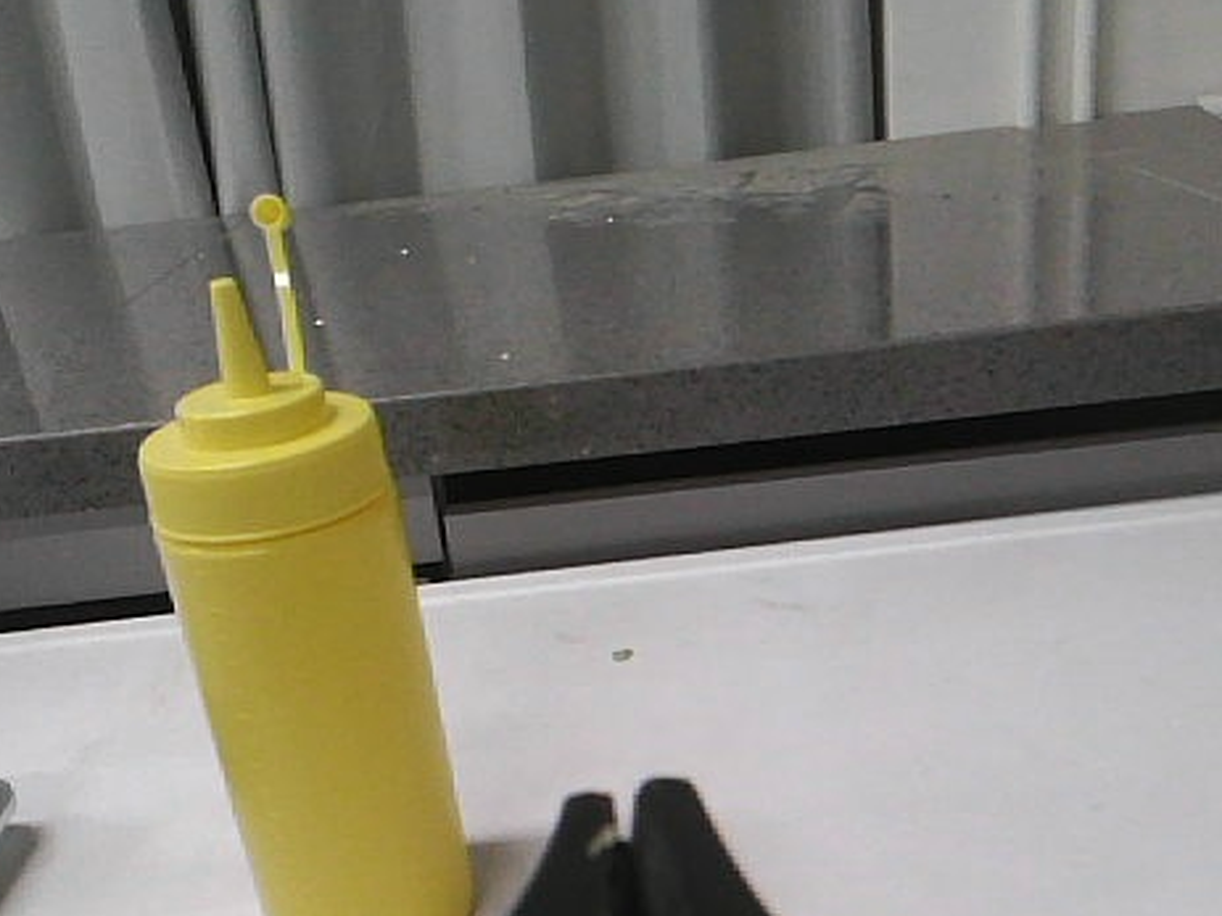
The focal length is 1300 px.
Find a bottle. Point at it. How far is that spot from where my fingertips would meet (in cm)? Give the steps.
Where the fingertips would meet: pixel (658, 886), depth ~ 11.7 cm
Bottle: pixel (273, 500), depth ~ 31.5 cm
Ahead = object depth - fingertip depth = 31.5 - 11.7 = 19.8 cm
Right of the fingertips ~ -8.8 cm
Down from the fingertips ~ -3.9 cm
Distance = sqrt(ahead**2 + right**2 + down**2) = sqrt(19.8**2 + (-8.8)**2 + (-3.9)**2) = 22.0 cm
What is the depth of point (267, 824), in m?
0.356
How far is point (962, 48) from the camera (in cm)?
108.2
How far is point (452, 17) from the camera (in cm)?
112.0
